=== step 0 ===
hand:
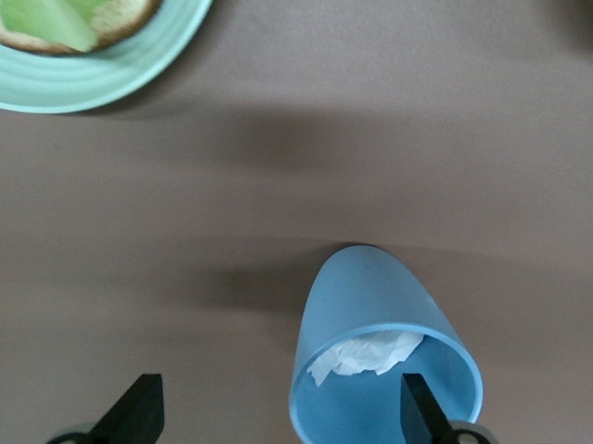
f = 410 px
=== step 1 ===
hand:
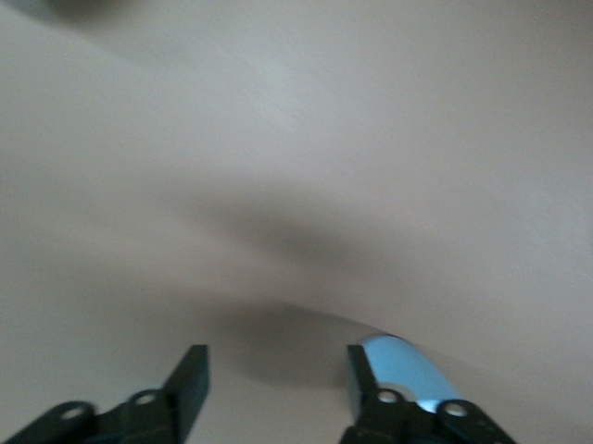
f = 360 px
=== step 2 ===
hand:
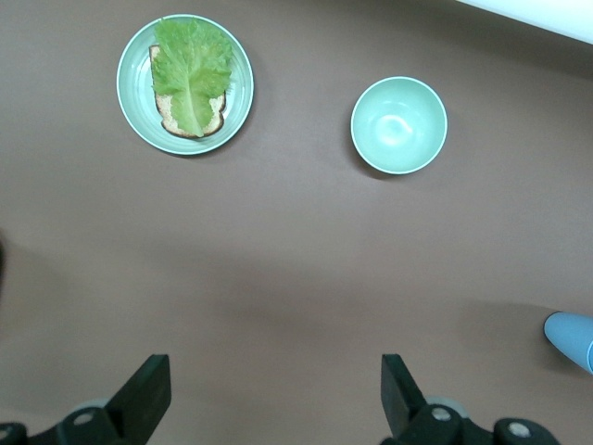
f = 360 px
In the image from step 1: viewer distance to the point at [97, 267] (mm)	296
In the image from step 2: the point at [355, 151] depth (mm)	550
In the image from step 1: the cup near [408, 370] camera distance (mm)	272
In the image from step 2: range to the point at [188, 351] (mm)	575
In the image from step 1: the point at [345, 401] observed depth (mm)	332
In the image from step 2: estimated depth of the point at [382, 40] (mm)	535
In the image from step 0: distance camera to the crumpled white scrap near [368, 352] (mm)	217
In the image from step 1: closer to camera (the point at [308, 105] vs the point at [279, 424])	point at [308, 105]
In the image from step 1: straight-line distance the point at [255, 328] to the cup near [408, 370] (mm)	130
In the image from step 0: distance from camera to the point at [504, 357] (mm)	273
